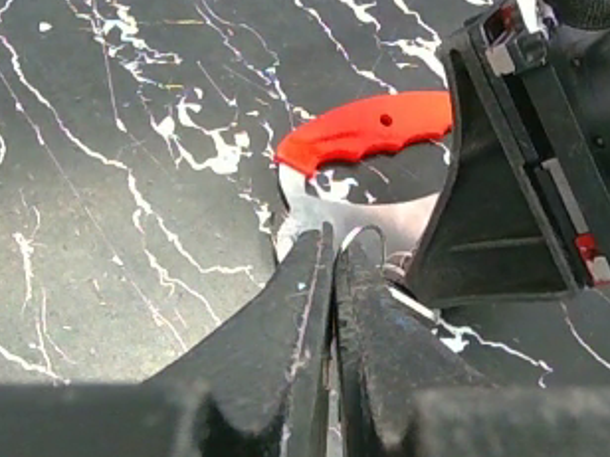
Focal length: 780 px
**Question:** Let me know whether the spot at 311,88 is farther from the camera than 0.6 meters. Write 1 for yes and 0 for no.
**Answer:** 0

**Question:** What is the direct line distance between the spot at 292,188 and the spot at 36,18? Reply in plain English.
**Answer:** It's about 0.140 meters.

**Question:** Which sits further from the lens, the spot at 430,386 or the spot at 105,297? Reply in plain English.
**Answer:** The spot at 105,297 is deeper.

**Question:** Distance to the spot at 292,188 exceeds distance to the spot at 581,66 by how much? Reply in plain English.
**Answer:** About 0.103 meters further away.

